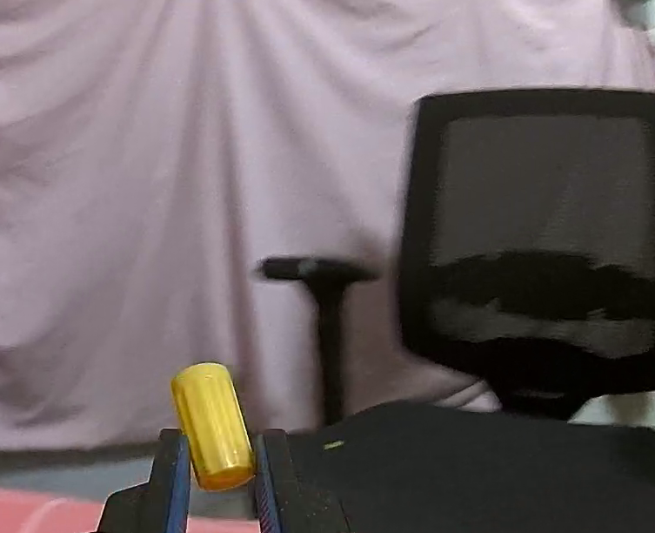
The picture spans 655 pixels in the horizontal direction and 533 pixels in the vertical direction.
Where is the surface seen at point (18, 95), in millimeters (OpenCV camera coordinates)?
(-642, -385, 971)

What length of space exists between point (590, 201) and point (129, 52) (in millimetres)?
914

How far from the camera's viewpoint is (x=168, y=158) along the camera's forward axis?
3.366 feet

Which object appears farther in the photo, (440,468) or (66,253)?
(66,253)

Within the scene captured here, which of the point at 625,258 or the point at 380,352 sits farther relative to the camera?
the point at 380,352

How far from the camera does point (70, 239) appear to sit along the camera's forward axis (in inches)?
39.45

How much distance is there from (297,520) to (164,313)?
3.268ft

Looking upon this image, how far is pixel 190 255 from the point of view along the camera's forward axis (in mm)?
1024

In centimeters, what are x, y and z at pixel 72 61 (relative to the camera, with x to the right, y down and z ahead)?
(-52.0, -45.2, 99.1)

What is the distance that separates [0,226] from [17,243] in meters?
0.060

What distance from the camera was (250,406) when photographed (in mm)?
1008

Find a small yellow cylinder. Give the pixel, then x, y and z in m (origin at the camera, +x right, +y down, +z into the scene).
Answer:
(211, 426), at (-0.026, 0.037, 0.119)

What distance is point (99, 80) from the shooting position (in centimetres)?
100.2

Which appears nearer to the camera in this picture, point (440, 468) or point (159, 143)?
point (440, 468)

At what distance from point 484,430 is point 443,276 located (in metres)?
0.255

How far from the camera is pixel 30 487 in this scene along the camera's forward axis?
1.028 metres

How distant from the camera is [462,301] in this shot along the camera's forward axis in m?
0.809

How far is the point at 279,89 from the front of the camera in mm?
1037
